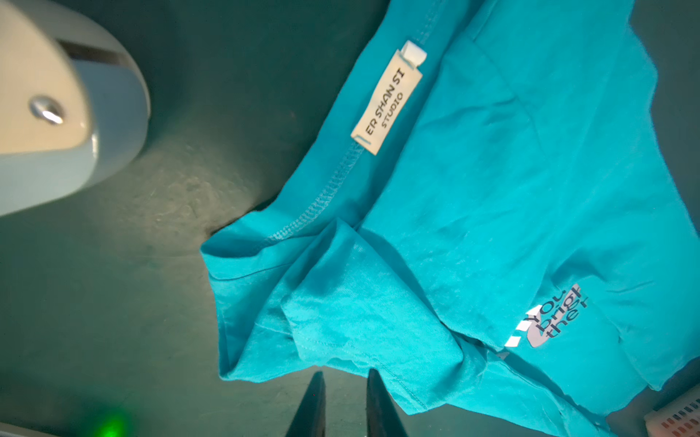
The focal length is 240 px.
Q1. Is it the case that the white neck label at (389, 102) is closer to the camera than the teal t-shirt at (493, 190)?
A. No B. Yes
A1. B.

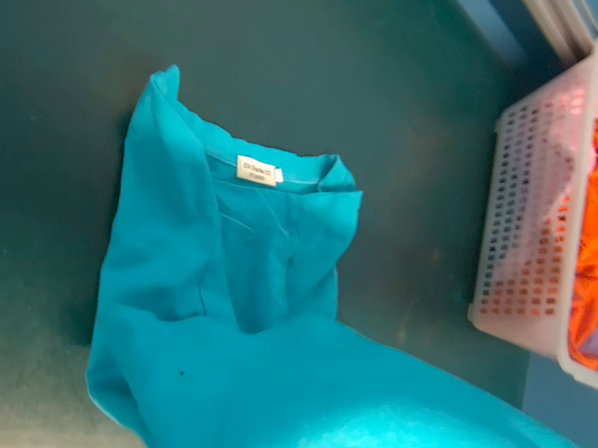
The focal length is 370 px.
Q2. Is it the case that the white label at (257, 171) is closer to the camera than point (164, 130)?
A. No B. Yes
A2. A.

